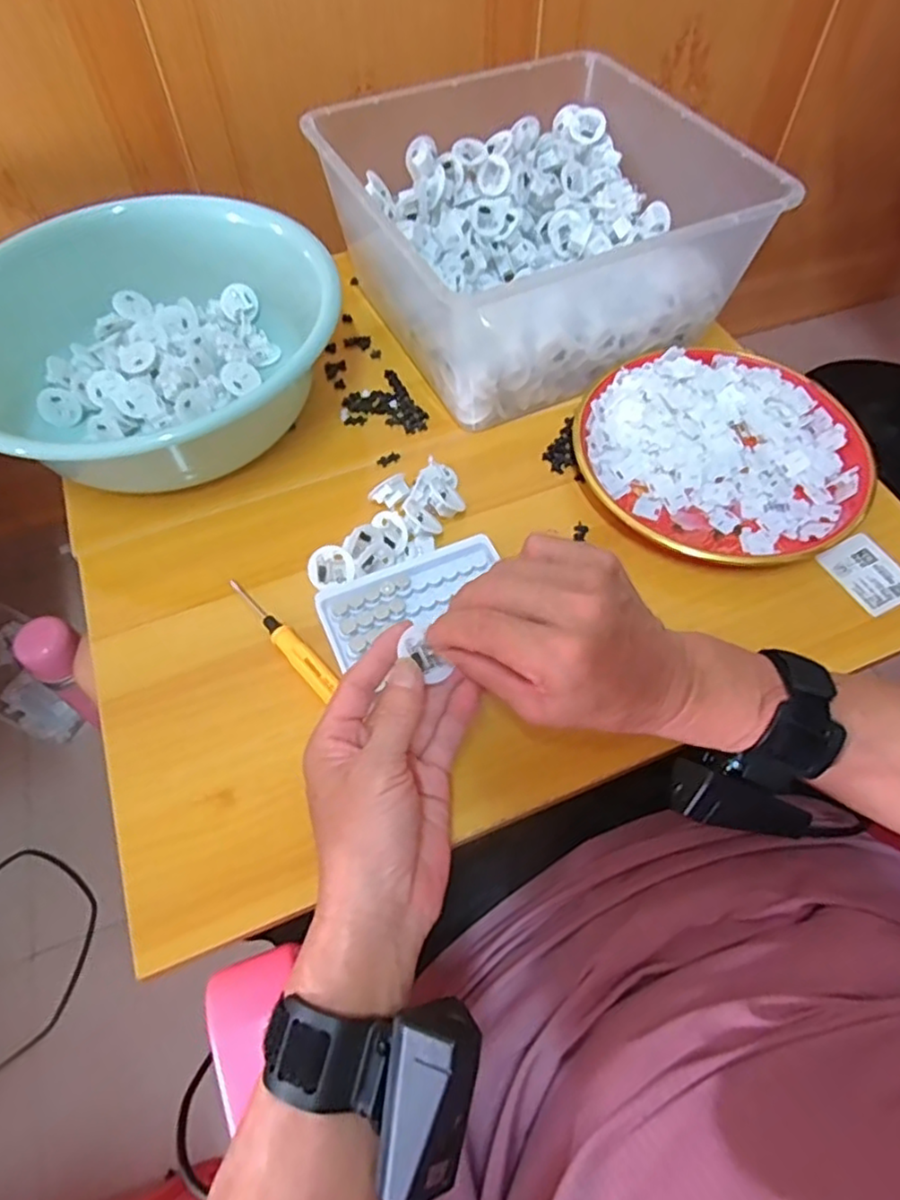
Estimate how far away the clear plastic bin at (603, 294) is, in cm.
57.5
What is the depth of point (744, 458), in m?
0.514
